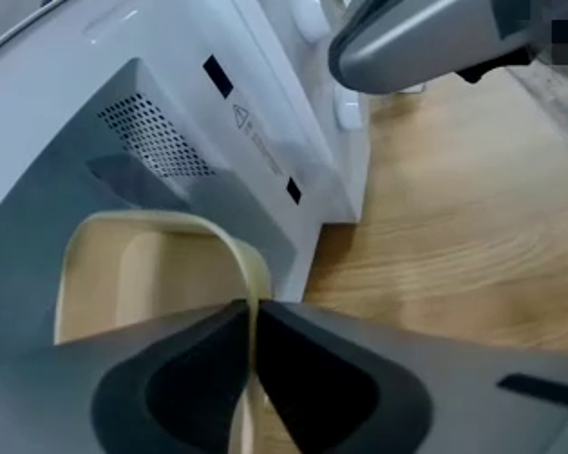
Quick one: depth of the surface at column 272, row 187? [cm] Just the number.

18.6

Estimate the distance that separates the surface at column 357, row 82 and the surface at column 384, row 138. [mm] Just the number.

229

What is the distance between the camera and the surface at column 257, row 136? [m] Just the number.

0.161

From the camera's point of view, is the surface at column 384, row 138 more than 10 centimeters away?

Yep

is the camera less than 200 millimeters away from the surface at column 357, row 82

Yep

